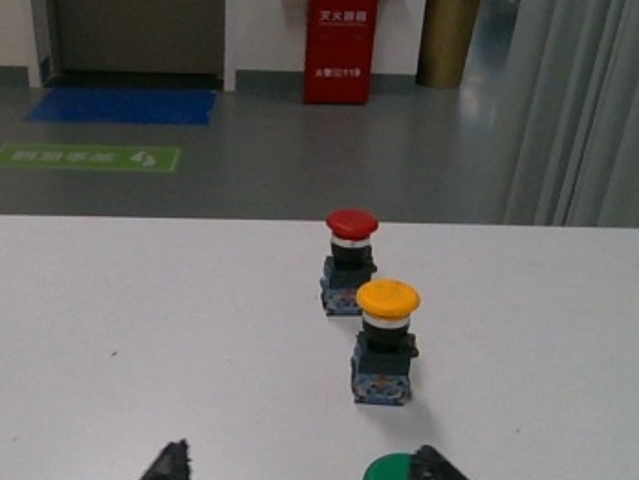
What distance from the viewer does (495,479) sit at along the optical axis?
41.9cm

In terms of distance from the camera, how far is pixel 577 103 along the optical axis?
5.436 feet

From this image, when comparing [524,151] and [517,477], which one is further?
[524,151]

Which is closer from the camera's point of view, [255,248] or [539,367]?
[539,367]

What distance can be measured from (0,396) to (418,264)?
361 mm

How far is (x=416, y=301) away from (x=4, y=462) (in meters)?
0.26

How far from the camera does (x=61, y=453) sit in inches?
15.91

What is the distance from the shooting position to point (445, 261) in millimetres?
656

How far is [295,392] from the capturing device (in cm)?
47.4

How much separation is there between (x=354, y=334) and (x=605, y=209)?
1091 mm

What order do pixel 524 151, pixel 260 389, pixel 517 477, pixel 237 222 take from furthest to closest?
pixel 524 151
pixel 237 222
pixel 260 389
pixel 517 477

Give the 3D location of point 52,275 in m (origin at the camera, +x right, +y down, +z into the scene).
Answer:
(-0.223, 0.029, 0.586)

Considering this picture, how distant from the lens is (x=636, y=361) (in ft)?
1.77

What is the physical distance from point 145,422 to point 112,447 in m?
0.03

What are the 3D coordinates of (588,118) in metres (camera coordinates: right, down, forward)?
(0.546, -0.246, 1.601)

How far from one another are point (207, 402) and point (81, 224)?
0.955 ft

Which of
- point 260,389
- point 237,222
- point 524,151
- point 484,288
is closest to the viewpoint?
point 260,389

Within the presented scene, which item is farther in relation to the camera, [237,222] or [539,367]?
[237,222]

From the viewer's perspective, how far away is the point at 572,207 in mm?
1648

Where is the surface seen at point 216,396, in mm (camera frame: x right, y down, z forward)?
(-67, 102, 463)

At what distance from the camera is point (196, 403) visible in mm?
454

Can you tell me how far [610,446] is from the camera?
0.46 metres

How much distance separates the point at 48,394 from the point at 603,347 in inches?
15.53
